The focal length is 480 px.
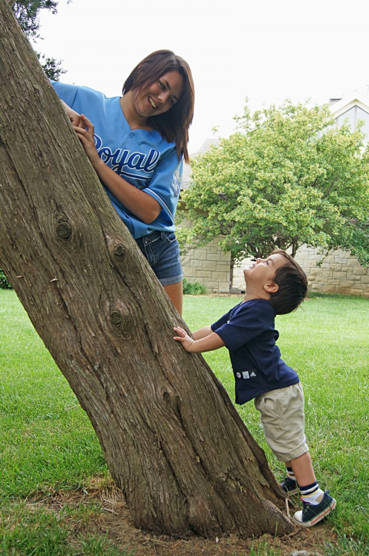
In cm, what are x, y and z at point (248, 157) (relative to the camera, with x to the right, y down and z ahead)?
(192, -363, 1430)

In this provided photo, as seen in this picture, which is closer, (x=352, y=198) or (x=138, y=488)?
(x=138, y=488)

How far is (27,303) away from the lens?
1.89m

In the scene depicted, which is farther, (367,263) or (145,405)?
(367,263)

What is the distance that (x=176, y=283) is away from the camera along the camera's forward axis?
2.34m

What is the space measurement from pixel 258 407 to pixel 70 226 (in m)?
1.26

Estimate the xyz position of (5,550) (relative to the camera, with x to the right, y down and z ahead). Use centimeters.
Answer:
(-73, 112, 195)

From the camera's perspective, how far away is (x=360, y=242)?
627 inches

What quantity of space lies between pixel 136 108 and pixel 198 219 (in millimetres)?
13524

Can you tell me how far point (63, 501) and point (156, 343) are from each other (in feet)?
3.61

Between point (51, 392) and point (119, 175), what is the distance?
277cm

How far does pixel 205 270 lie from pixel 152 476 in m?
14.3

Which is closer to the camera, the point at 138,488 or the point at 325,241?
the point at 138,488

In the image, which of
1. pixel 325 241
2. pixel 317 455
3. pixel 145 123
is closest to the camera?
pixel 145 123

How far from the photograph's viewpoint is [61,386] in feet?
14.6

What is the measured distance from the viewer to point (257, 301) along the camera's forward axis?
7.50 feet

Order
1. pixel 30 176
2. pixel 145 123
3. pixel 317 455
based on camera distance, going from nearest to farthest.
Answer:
pixel 30 176, pixel 145 123, pixel 317 455

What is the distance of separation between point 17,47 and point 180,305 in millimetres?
1337

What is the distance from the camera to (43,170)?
1.77m

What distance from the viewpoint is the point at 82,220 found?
1819 mm

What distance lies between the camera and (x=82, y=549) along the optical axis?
1.96 meters

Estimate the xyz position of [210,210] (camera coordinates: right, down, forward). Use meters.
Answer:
(0.82, -2.15, 15.16)

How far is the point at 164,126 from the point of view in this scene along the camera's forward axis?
212cm
